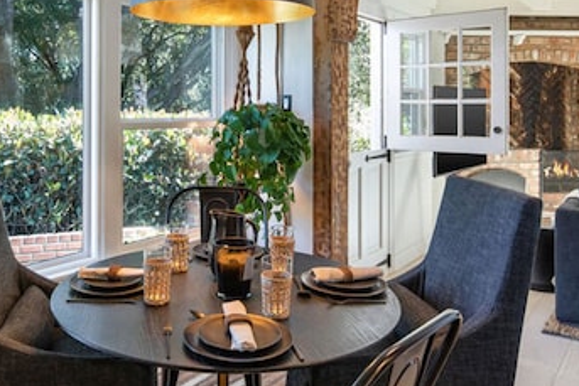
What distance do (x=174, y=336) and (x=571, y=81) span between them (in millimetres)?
6577

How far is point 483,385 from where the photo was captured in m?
1.68

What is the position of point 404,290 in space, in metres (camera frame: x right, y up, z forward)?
(0.40, -0.35, 2.17)

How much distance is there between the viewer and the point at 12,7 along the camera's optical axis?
2.54 metres

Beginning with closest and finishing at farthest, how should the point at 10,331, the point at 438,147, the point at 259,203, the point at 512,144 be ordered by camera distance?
1. the point at 10,331
2. the point at 259,203
3. the point at 438,147
4. the point at 512,144

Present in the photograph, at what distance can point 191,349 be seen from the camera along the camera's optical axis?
1372mm

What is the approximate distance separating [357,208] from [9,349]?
10.5 ft

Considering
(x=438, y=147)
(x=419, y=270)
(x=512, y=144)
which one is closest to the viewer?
(x=419, y=270)

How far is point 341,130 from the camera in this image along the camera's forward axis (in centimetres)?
364

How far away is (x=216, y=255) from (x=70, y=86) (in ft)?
5.14

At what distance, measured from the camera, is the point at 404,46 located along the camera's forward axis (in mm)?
4820

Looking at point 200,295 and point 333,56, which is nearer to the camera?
point 200,295

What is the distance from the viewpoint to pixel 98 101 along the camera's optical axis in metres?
2.88

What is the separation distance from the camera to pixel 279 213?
341 centimetres

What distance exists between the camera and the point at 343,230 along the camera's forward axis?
12.2 feet

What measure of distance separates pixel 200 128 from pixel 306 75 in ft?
2.44

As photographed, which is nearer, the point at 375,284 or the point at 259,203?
the point at 375,284

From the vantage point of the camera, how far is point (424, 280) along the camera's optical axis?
2.26 meters

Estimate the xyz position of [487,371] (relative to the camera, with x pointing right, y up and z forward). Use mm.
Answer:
(524, -478, 1684)

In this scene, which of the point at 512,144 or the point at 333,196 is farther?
the point at 512,144

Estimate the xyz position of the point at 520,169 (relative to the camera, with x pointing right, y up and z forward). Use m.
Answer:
(2.52, 0.28, 6.74)

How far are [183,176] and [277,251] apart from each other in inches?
66.9

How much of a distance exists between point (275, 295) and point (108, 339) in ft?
1.49
